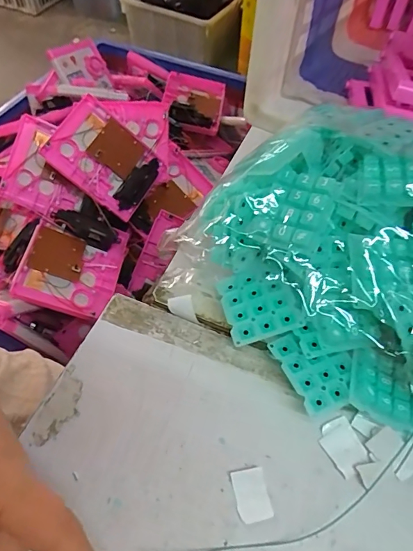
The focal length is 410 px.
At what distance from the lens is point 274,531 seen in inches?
9.66

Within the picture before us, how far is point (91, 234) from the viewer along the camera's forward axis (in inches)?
24.67

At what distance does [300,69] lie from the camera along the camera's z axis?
0.463m

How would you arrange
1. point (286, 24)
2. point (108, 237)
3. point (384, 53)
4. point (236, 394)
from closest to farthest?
point (236, 394) < point (286, 24) < point (384, 53) < point (108, 237)

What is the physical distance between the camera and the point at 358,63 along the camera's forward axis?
531mm

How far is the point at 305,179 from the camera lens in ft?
0.949

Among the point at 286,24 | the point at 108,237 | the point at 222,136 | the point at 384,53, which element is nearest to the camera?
the point at 286,24

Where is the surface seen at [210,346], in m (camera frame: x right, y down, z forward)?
(0.003, 0.054, 0.315)

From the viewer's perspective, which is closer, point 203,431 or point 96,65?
point 203,431

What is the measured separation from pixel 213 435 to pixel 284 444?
4.7cm

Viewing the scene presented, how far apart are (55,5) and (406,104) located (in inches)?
91.25

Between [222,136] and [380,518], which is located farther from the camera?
[222,136]

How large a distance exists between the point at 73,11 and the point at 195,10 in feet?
2.432

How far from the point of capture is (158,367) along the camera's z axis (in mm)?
303

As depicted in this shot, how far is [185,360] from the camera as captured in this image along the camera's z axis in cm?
30.6

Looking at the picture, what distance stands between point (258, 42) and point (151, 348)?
0.335m

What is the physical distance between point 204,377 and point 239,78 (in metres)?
0.895

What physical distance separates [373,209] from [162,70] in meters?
0.891

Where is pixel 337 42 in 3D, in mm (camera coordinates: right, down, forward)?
(167, -296, 526)

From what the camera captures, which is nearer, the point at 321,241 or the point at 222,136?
the point at 321,241

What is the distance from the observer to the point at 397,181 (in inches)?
11.04

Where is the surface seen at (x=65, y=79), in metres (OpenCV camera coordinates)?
(-0.334, -0.462, 0.976)

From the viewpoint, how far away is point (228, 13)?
1.571m
